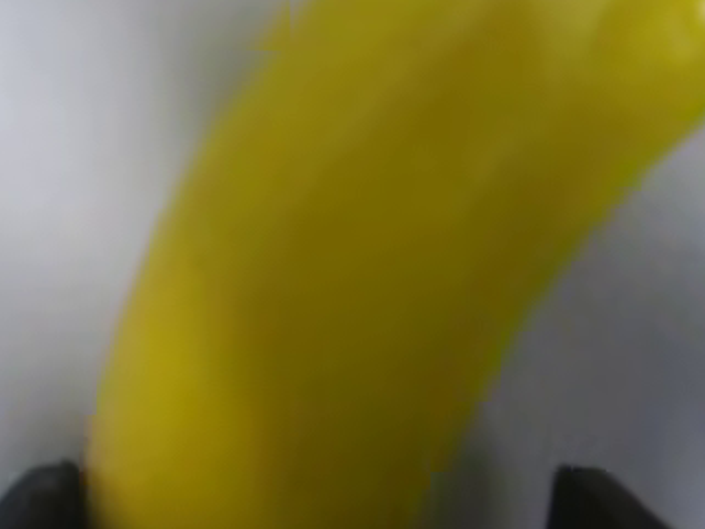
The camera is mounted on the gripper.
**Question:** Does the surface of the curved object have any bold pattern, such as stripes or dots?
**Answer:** No, its surface looks smooth and plain, with only soft shading.

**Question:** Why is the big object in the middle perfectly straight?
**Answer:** It isn't straight; the big object in the middle is curved.

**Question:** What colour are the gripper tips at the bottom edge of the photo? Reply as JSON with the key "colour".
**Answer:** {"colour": "black"}

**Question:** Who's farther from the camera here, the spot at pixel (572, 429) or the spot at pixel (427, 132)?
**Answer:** The spot at pixel (572, 429).

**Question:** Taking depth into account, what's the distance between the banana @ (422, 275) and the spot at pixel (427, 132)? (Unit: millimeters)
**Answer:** 13 millimetres.

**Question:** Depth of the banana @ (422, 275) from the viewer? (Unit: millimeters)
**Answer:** 96 millimetres.

